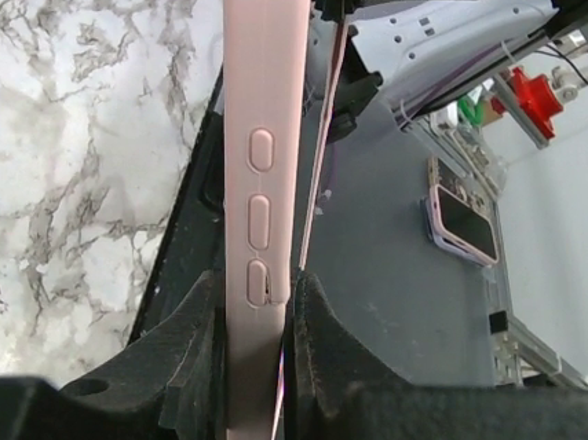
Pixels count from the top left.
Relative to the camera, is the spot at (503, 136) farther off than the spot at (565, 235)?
yes
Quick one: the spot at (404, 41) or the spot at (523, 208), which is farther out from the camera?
spot at (523, 208)
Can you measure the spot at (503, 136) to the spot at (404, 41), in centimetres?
272.8
